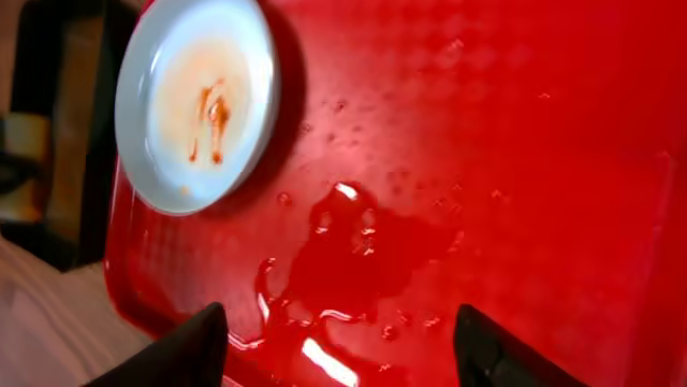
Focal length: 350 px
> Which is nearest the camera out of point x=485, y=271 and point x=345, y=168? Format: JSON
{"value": "point x=485, y=271"}
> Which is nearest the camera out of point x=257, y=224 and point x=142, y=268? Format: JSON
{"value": "point x=257, y=224"}
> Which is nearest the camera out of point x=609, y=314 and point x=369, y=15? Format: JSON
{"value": "point x=609, y=314"}
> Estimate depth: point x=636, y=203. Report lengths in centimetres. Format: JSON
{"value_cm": 16}
